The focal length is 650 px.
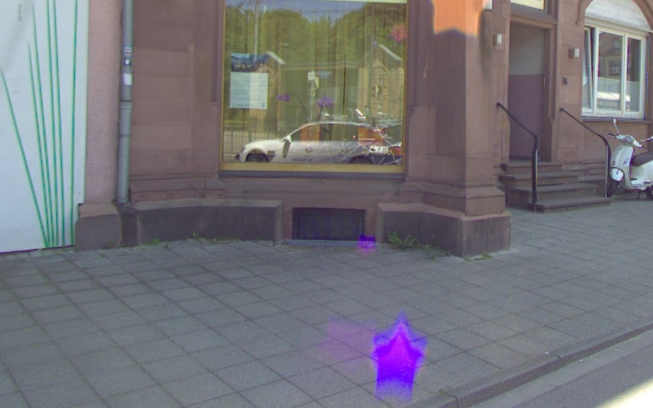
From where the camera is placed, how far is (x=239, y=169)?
7.41 m

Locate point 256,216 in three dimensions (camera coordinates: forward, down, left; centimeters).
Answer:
(704, 12, 74)

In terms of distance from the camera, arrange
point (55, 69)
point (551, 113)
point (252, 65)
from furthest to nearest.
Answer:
point (551, 113) → point (252, 65) → point (55, 69)

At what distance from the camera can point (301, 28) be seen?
7.68 m

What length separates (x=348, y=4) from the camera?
767 cm

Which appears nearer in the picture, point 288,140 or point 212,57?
point 212,57

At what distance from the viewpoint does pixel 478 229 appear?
672cm

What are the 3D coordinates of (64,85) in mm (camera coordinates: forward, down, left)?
(6298, -1086, 2469)

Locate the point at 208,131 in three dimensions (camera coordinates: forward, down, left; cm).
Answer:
(713, -76, 127)

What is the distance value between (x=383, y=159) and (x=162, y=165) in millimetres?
2440

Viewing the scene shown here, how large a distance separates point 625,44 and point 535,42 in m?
2.89

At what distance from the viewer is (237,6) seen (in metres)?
7.65

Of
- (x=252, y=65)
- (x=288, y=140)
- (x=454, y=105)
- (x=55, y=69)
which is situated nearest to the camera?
(x=55, y=69)

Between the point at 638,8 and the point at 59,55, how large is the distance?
11349mm

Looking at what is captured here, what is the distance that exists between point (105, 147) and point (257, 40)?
2170 millimetres

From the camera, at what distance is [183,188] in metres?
7.03

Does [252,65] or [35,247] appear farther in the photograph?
[252,65]

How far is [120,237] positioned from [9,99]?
1.58m

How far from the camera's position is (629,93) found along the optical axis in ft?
42.8

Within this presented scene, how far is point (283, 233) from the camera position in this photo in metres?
7.17

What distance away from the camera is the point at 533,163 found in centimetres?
976

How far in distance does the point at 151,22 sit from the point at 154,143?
1193 millimetres

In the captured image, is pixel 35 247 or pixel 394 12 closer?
pixel 35 247
